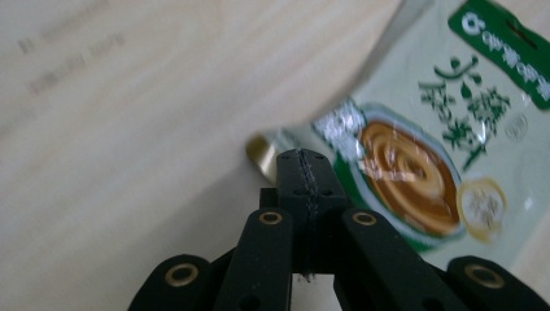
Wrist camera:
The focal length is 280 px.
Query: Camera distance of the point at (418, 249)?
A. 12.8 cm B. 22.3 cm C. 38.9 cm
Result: A
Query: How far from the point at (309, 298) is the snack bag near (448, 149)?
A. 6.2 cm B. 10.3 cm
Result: B
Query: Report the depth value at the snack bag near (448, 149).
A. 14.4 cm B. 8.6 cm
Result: A
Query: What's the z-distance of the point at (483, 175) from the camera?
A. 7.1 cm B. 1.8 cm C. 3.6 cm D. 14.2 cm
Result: D
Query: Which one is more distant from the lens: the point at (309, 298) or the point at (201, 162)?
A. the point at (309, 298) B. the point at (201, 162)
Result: B
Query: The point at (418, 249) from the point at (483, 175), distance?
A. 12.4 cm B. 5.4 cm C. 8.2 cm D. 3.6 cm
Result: B
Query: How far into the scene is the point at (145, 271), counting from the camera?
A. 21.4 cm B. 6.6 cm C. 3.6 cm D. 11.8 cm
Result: D
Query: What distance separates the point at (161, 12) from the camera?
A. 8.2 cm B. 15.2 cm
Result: B
